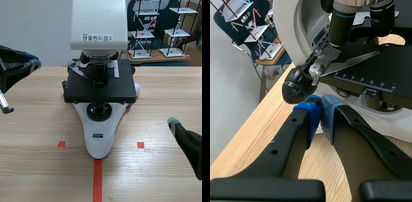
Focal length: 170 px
What's the difference between how far the spot at 216,34 is and how far the spot at 405,57 is from the camera (centimeters)?
102.5
Q: distance between the black round knob located at 294,86 and the spot at 268,172 (centimeters)?
20.3
How far does the spot at 274,71 sit from the spot at 272,116 (centimeters)?
120.1
